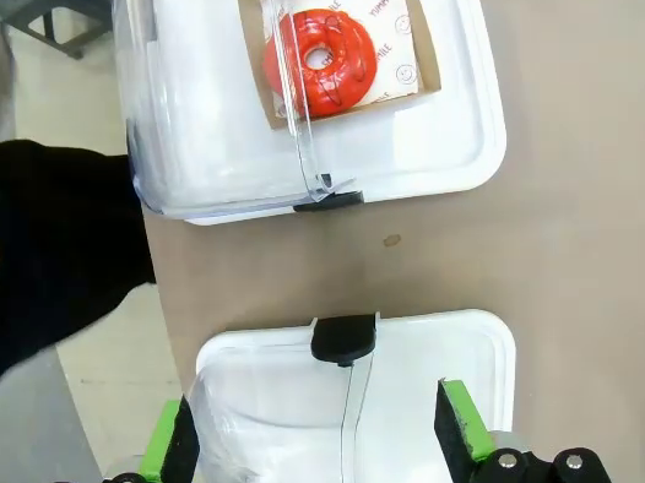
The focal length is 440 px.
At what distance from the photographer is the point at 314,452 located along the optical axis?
439mm

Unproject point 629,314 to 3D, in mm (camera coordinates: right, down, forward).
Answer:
(318, 70, 377)

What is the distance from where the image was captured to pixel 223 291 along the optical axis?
425 mm

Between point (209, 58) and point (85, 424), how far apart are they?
177.9 cm

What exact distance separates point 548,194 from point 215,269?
0.32m

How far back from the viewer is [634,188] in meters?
0.36

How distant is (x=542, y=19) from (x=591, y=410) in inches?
15.81

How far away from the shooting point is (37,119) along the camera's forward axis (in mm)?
1292

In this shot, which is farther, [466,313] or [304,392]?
[304,392]

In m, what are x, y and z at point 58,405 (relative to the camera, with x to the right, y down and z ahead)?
(-1.186, 0.727, 1.651)

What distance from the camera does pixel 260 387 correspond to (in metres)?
0.43

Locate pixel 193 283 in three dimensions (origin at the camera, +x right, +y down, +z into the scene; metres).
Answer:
(-0.129, 0.042, 0.428)

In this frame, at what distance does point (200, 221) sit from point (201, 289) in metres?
0.08

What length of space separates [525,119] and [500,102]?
0.089 ft

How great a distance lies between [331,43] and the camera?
33.6 centimetres

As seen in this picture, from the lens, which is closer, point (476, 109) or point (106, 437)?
point (476, 109)

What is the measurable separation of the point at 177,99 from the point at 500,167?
29.8cm

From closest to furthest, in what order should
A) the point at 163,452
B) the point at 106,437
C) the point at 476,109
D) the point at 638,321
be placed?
the point at 163,452
the point at 476,109
the point at 638,321
the point at 106,437

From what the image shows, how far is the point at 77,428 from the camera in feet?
5.43

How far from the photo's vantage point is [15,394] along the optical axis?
66.23 inches

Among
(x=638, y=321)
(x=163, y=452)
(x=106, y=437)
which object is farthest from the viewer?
(x=106, y=437)

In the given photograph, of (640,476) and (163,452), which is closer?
(163,452)

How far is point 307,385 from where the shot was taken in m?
0.42
